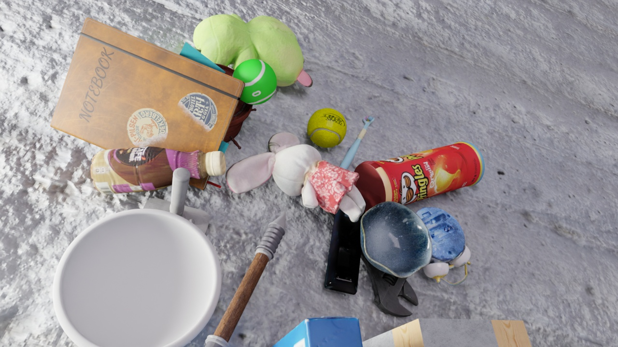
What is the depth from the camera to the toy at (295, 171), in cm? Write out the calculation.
Edges: (226, 171), (365, 205)
True size parallel to the image plane ~ 20.9 cm
Size in the image = sqrt((365 - 226)**2 + (205 - 171)**2) = 143 px
Focal length ~ 440 px
Distance = focal length * true size / size in the image = 440 * 20.9 / 143 = 64.3 cm
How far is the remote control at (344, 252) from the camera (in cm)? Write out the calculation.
Edges: (346, 214), (335, 291)
True size parallel to the image plane ~ 11.2 cm
Size in the image = sqrt((346 - 335)**2 + (291 - 214)**2) = 78 px
Distance = focal length * true size / size in the image = 440 * 11.2 / 78 = 63.2 cm
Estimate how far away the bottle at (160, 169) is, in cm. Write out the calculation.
Edges: (90, 172), (226, 163)
True size parallel to the image plane ~ 18.0 cm
Size in the image = sqrt((226 - 90)**2 + (172 - 163)**2) = 136 px
Distance = focal length * true size / size in the image = 440 * 18.0 / 136 = 58.2 cm
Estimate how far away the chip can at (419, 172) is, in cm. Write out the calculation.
Edges: (357, 188), (484, 162)
True size parallel to the image plane ~ 21.2 cm
Size in the image = sqrt((484 - 357)**2 + (188 - 162)**2) = 130 px
Distance = focal length * true size / size in the image = 440 * 21.2 / 130 = 71.8 cm
